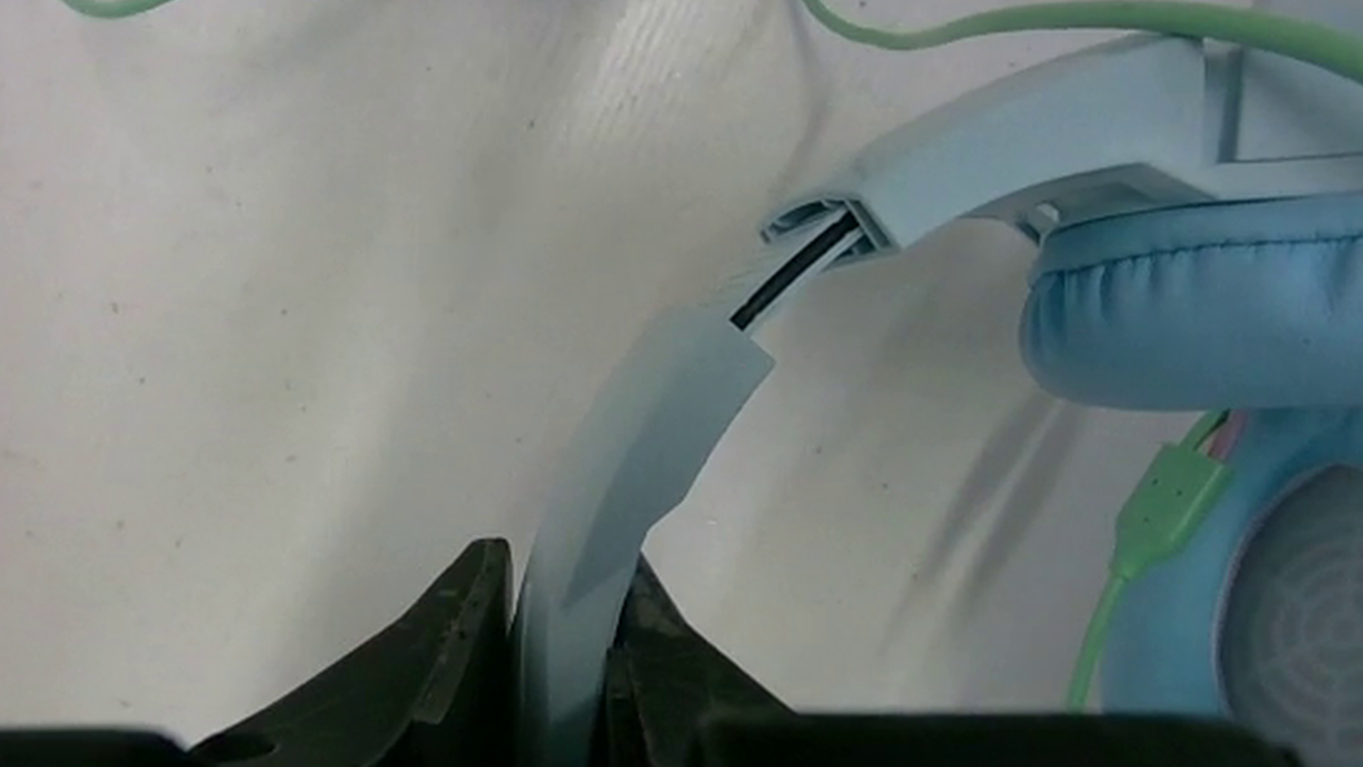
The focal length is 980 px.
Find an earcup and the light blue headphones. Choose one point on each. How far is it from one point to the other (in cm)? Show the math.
Earcup: pixel (1251, 304), depth ≈ 11.0 cm
Light blue headphones: pixel (1196, 186), depth ≈ 10.8 cm
Difference in the image plane ≈ 1.5 cm
Depth difference = 11.0 - 10.8 = 0.2 cm
Distance = √(difference in the image plane² + depth difference²) = √(1.5² + 0.2²) = 1.5 cm
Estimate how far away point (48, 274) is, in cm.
26.6
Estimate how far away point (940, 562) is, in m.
0.295
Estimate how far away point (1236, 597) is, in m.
0.184
